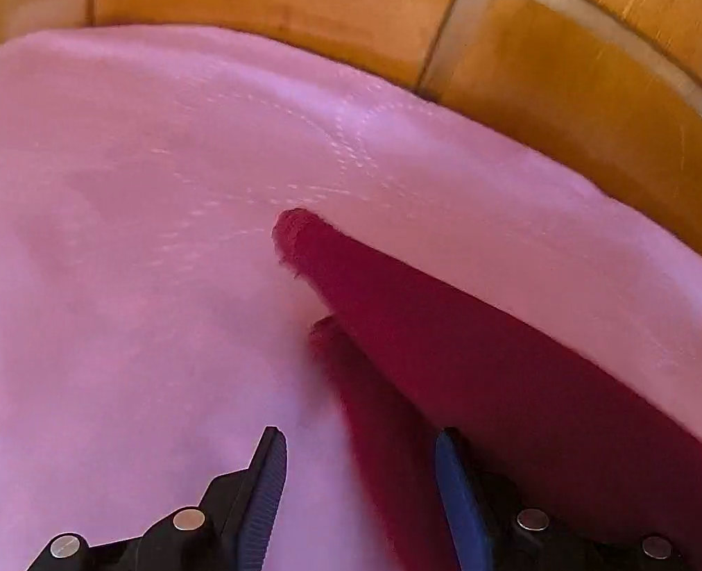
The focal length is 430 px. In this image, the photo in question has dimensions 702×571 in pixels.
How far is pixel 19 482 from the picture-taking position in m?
0.101

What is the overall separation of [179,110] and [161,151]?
45 mm

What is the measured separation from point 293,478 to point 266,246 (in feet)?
0.338

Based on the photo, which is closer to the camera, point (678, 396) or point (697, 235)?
point (678, 396)

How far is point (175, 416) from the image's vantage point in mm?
134

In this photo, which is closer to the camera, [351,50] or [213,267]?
[213,267]

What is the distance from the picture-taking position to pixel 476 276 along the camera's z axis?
0.221 metres

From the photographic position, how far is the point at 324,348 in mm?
158

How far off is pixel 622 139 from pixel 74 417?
39.6 cm

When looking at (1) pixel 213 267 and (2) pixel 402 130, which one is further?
(2) pixel 402 130

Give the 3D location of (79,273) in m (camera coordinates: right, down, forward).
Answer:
(-0.117, -0.008, 0.157)

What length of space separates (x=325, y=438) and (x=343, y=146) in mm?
180

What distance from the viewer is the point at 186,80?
0.855 feet

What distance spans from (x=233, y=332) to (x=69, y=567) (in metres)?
0.112

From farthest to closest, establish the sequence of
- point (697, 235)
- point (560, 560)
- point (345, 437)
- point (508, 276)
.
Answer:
1. point (697, 235)
2. point (508, 276)
3. point (345, 437)
4. point (560, 560)

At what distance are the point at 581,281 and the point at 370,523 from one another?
8.06 inches

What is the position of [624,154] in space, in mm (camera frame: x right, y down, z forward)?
(226, -115, 291)

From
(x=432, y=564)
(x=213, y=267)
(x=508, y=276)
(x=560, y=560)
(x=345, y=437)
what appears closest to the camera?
(x=560, y=560)

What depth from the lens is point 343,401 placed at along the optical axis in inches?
5.75

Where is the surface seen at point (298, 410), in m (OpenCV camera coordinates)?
(-0.019, 0.044, 0.146)

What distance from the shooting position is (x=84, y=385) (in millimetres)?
130

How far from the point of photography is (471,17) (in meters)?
0.271

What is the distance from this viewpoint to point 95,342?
0.142 metres
